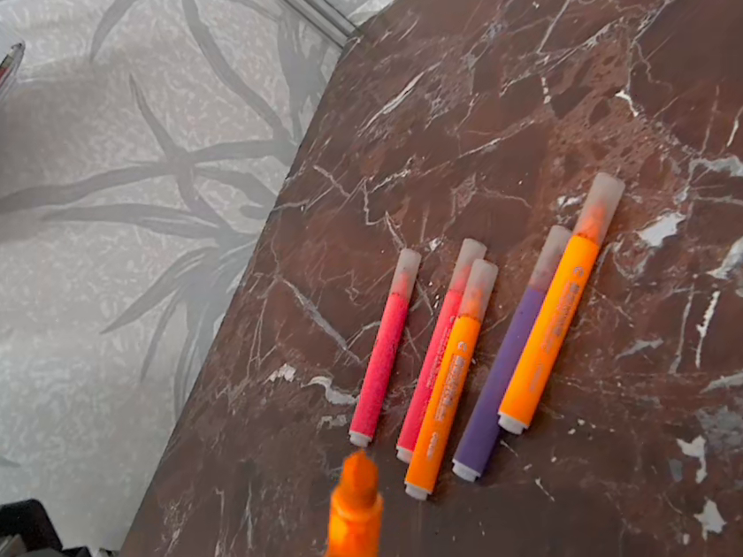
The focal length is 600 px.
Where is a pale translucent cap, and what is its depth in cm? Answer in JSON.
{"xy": [604, 190], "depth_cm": 31.0}
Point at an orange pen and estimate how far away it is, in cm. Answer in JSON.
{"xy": [463, 338], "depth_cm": 34.7}
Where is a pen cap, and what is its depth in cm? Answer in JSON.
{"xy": [551, 253], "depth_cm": 32.0}
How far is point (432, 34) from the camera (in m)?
0.62
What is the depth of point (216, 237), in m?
0.81
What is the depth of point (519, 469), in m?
0.29
